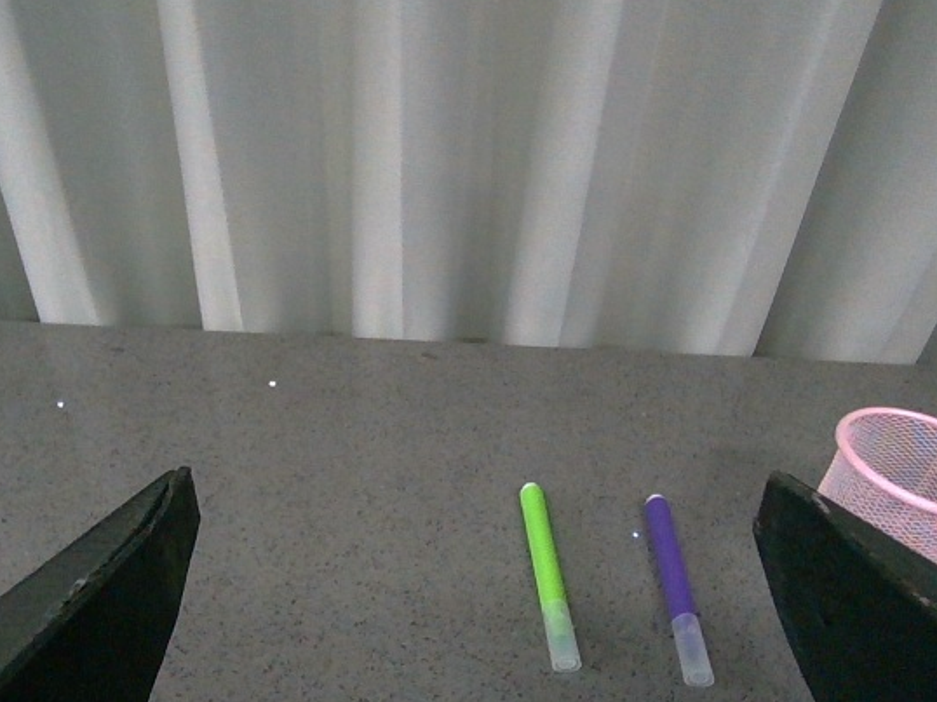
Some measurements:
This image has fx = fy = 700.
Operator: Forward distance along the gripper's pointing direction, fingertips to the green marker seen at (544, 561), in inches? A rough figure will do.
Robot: Approximately 9 in
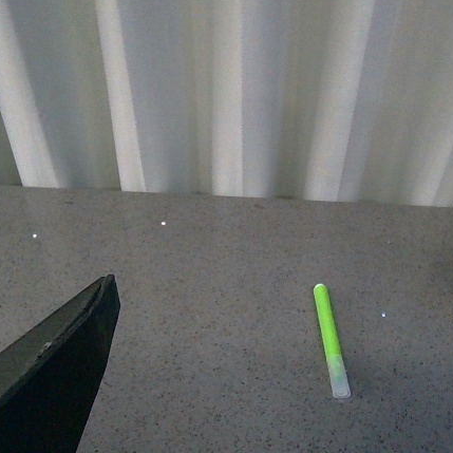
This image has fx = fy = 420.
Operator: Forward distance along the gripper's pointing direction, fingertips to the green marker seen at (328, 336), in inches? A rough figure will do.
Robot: Approximately 9 in
